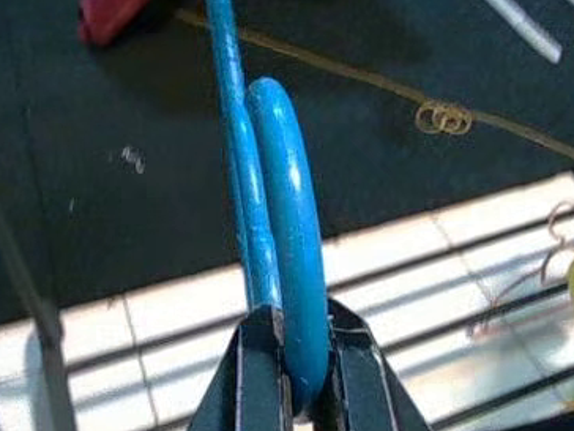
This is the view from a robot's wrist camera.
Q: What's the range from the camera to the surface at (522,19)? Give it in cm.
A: 157.0 centimetres
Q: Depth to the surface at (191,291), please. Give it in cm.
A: 98.4 centimetres
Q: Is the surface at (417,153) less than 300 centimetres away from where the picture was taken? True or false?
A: True
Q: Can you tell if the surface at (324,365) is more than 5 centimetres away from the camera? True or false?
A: True
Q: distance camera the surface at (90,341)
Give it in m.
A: 0.912 metres
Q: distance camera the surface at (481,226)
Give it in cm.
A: 113.4 centimetres
